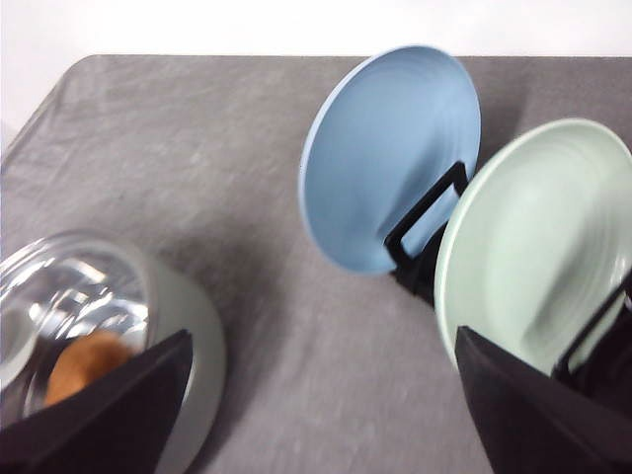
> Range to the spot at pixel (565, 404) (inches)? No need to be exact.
3 inches or so.
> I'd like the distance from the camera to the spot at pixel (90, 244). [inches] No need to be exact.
17 inches, roughly.
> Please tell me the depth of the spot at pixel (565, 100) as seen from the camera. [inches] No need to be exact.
20 inches, roughly.
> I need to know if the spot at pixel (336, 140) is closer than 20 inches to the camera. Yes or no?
Yes.
